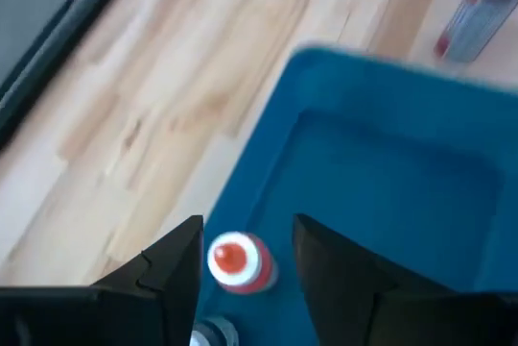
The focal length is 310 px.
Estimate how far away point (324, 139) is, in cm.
27.6
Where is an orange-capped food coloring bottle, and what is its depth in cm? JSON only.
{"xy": [242, 263], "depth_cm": 15.4}
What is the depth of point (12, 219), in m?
0.322
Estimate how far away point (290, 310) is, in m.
0.234
